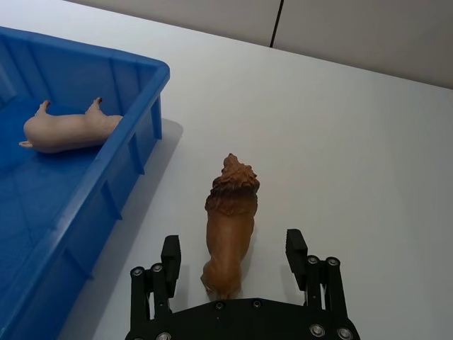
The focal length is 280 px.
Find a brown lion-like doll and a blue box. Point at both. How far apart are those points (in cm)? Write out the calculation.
Brown lion-like doll: pixel (231, 202), depth ≈ 16.9 cm
Blue box: pixel (95, 180), depth ≈ 15.9 cm
Gap in the image plane ≈ 8.0 cm
Depth gap = 16.9 - 15.9 = 1.0 cm
Total distance = √(gap in the image plane² + depth gap²) = √(8.0² + 1.0²) = 8.1 cm
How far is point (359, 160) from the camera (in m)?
0.30
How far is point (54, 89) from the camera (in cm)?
27.8
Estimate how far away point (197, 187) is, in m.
0.25
